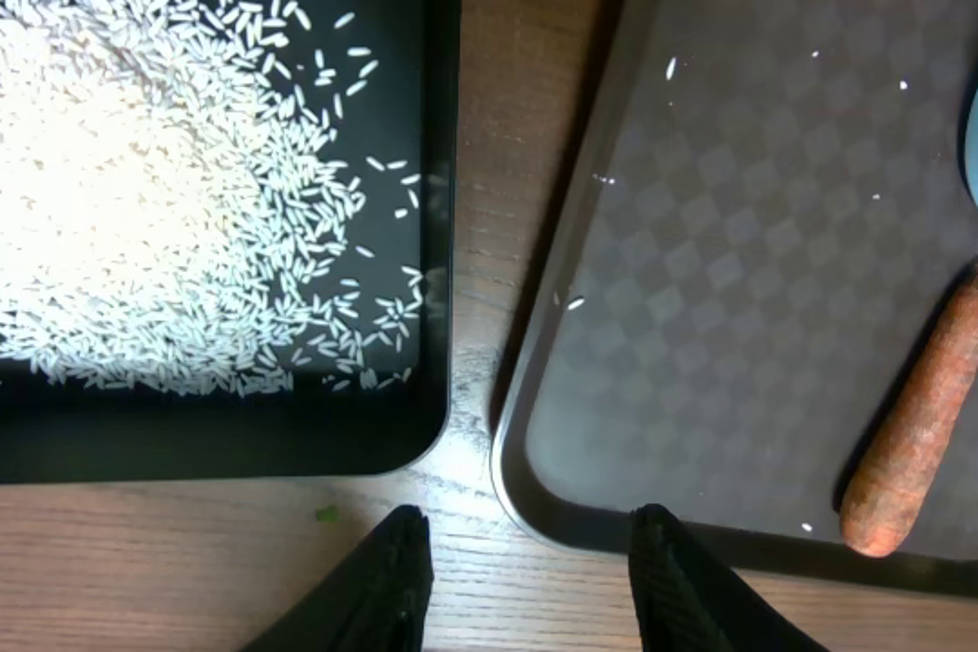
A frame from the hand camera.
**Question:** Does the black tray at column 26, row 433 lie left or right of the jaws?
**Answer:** Left.

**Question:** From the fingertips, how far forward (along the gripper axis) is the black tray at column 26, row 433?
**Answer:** Roughly 8.4 centimeters.

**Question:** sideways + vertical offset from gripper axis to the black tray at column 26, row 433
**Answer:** Left 16.2 centimeters; down 4.3 centimeters.

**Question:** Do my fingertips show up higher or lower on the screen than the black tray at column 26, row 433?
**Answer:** Lower.

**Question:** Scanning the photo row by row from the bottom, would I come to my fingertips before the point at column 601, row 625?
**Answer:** No.

